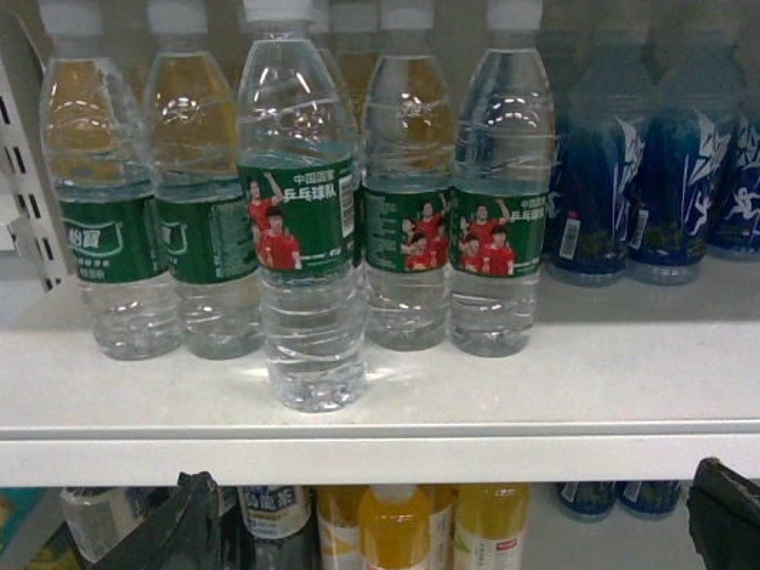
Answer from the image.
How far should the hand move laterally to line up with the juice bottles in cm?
1.4 left
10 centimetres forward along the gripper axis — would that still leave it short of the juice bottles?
Yes
